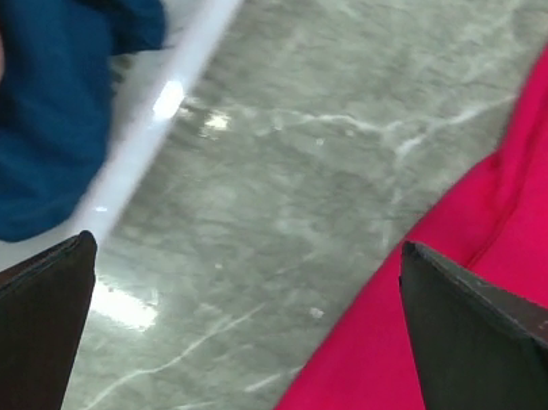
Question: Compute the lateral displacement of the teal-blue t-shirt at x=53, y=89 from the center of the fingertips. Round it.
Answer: 10 centimeters left, roughly.

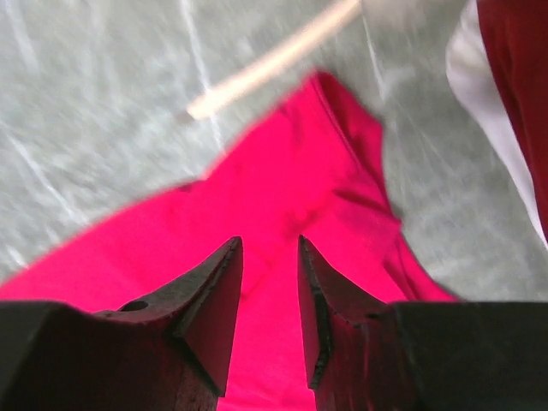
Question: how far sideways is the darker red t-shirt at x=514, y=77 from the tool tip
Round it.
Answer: 10 centimeters right to line up with the darker red t-shirt at x=514, y=77.

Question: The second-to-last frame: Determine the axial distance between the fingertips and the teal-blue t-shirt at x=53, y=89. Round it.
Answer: That'd be 11 centimeters.

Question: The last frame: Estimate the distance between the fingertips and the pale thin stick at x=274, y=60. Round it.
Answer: approx 14 centimeters

